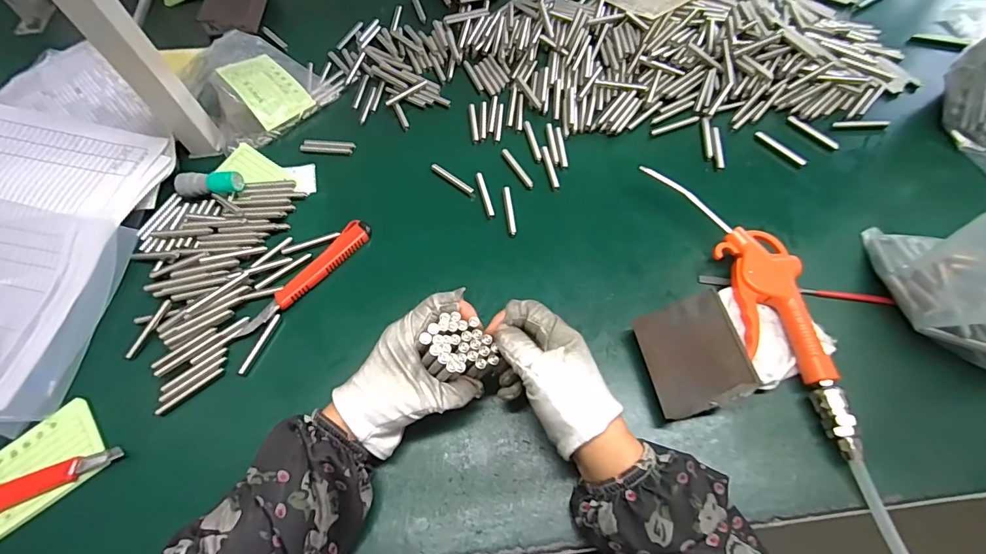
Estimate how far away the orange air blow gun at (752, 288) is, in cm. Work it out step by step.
Edges: (640, 167), (859, 455)
Real span across the view ≈ 30.8 cm
Span in pixels = √((859 - 640)² + (455 - 167)²) = 362 px
Focal length ≈ 460 px
Depth = focal length · real span / span in pixels = 460 · 30.8 / 362 = 39.1 cm
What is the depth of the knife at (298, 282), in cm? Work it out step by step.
Edges: (240, 337), (362, 221)
Real span across the view ≈ 15.8 cm
Span in pixels = √((362 - 240)² + (337 - 221)²) = 168 px
Depth = focal length · real span / span in pixels = 460 · 15.8 / 168 = 43.3 cm
